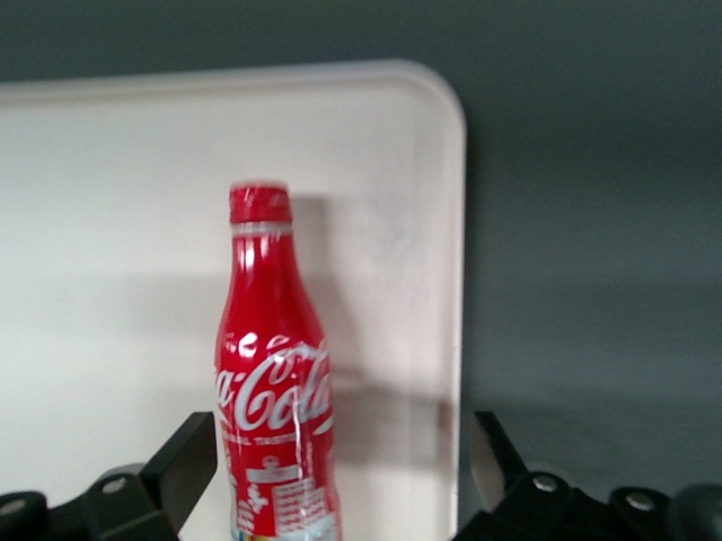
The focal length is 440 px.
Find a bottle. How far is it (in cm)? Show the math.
Position in the image: (272, 355)
Opposite edges: (215, 367), (329, 359)
Apparent size = sqrt((329 - 215)^2 + (367 - 359)^2) = 114 px
Physical size ≈ 4.6 cm
Depth = focal length * physical size / apparent size = 440 * 4.6 / 114 = 17.8 cm
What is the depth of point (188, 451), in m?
0.119
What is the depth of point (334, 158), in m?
0.221
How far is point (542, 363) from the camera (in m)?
0.213
